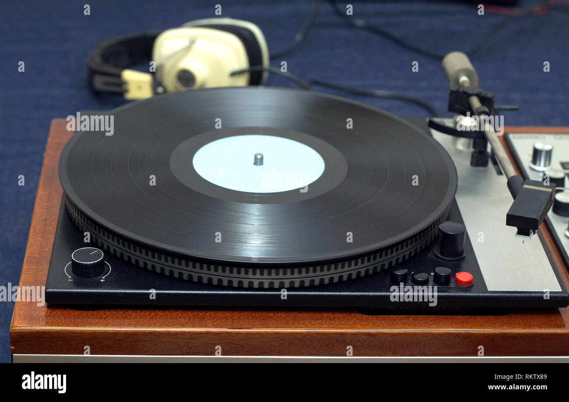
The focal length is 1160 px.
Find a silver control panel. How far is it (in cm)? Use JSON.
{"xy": [493, 228], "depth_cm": 85.2}
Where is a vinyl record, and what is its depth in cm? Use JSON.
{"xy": [266, 207], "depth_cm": 82.6}
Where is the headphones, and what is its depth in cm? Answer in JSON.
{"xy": [181, 58], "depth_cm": 112.3}
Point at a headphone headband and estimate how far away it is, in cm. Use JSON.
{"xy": [118, 60], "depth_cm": 128.2}
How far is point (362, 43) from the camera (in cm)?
141.0
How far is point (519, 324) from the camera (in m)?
0.804
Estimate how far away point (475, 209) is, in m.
0.872
